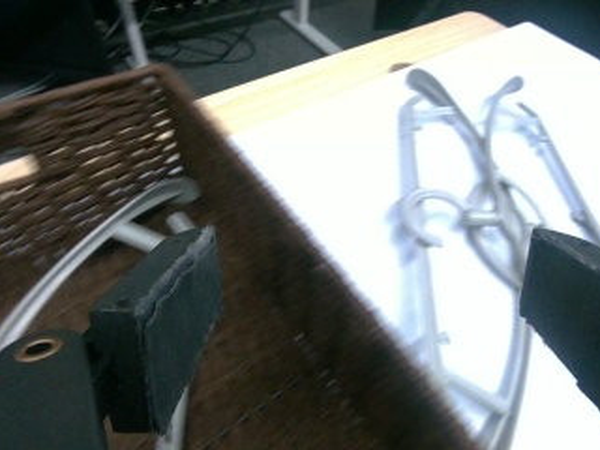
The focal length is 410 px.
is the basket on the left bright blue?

No, it's dark brown.

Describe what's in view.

A brown woven basket sits on the left with a pale plastic hanger inside it. To its right, more grey hangers lie on a white surface with a light wood strip behind it. Dark gripper fingers show at both sides, and there are cables on the floor in the background.

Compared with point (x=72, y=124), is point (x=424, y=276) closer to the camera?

No.

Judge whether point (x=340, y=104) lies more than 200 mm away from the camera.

Yes.

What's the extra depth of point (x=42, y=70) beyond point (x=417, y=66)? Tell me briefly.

About 927 mm.

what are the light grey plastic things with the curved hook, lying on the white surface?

Clothes hangers.

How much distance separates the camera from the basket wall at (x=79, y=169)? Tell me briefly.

Close to 288 mm.

